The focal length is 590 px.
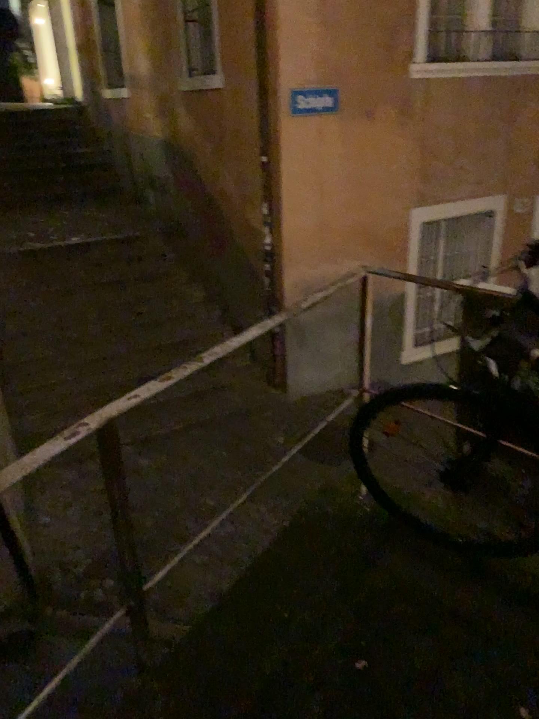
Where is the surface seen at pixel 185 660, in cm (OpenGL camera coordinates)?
(-23, -86, -166)

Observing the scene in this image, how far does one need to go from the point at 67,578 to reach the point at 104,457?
3.14 meters

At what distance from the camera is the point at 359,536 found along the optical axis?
2092 mm

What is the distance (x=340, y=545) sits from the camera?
2.05 meters

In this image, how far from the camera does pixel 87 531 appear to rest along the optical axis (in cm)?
435

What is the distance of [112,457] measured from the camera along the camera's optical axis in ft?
3.74

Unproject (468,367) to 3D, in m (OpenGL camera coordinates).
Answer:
(0.57, -0.05, -1.69)

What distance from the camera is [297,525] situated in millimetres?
2119

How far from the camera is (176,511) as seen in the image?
4.49 meters

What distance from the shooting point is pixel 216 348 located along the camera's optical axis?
1346 millimetres

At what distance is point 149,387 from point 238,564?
2.94 metres

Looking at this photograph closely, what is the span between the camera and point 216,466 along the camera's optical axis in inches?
196

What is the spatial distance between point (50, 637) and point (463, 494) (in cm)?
237

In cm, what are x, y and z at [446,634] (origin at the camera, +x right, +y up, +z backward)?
(50, -80, -168)

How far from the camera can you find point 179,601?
353 centimetres
